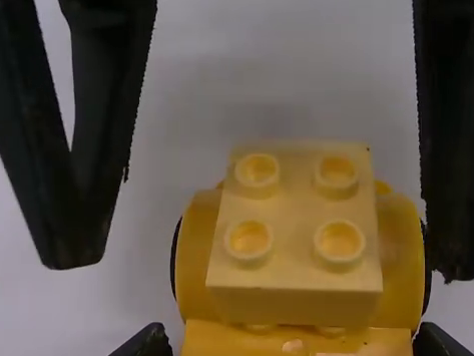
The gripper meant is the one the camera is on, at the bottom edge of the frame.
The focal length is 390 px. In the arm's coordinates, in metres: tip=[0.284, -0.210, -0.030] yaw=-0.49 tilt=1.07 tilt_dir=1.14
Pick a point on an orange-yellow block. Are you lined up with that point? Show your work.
Orange-yellow block: at (201, 352)
Where the gripper would land, going straight down: (287, 346)
Offset right in the picture ≈ -0.017 m
Offset up in the picture ≈ -0.004 m
Picture right, in the arm's axes = (cos(yaw), sin(yaw)) = (cos(-0.49), sin(-0.49)) = (0.882, -0.471)
Picture up, in the arm's axes = (-sin(yaw), cos(yaw)) = (0.471, 0.882)
Move = offset right × picture right + offset up × picture up = -0.017 × (0.882, -0.471) + (-0.004) × (0.471, 0.882) = (-0.017, 0.004) m
Goal = tip + move = (0.284, -0.210) + (-0.017, 0.004) = (0.267, -0.206) m
Distance to move = √((-0.017)² + 0.004²) = 0.017 m
Lined up (within 0.02 m)? 0.017 < 0.02, so yes
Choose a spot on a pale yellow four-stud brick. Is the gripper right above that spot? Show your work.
Pale yellow four-stud brick: at (296, 202)
Where the gripper would land, going straight down: (287, 346)
Offset right in the picture ≈ 0.005 m
Offset up in the picture ≈ 0.022 m
Picture right, in the arm's axes = (cos(yaw), sin(yaw)) = (cos(-0.49), sin(-0.49)) = (0.882, -0.471)
Picture up, in the arm's axes = (-sin(yaw), cos(yaw)) = (0.471, 0.882)
Move = offset right × picture right + offset up × picture up = 0.005 × (0.882, -0.471) + 0.022 × (0.471, 0.882) = (0.015, 0.017) m
Goal = tip + move = (0.284, -0.210) + (0.015, 0.017) = (0.299, -0.193) m
Distance to move = √(0.015² + 0.017²) = 0.023 m
Lined up (within 0.02 m)? 0.023 ≥ 0.02, so no
